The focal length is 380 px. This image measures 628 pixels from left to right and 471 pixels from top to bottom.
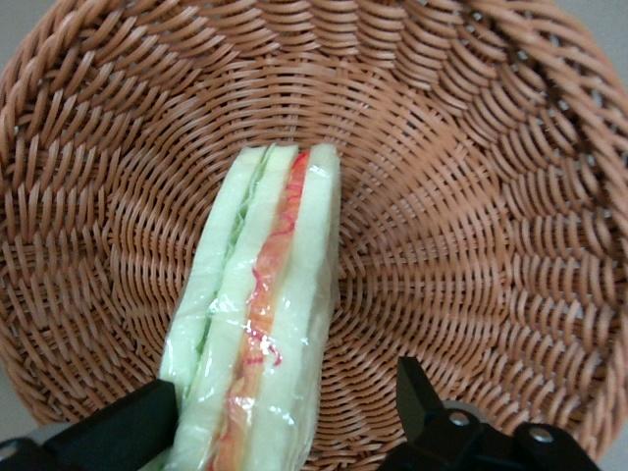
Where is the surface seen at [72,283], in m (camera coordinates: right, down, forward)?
(-0.132, 0.023, 0.204)

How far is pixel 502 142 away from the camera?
0.534 ft

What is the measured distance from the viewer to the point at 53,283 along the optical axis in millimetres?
198

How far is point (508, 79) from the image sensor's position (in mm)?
140

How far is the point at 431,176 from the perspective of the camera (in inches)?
7.02

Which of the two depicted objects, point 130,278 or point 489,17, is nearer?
point 489,17

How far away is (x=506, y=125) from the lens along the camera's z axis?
155 millimetres

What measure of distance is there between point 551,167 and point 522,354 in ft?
0.30

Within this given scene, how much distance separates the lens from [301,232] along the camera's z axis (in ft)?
0.43

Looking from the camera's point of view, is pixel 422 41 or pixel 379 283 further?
pixel 379 283

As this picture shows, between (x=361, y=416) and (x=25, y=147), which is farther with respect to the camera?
(x=361, y=416)

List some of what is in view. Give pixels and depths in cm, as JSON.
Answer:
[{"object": "round reddish-brown basket", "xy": [471, 246], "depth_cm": 18.3}, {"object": "sandwich", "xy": [266, 314], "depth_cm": 12.1}]

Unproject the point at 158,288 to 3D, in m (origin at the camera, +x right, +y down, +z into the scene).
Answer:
(-0.090, 0.028, 0.216)

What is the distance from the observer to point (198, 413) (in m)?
0.11

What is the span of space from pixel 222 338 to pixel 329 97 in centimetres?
11.9

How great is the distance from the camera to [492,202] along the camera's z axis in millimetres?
181

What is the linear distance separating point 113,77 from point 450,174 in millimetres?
160

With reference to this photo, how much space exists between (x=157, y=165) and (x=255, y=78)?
0.223ft
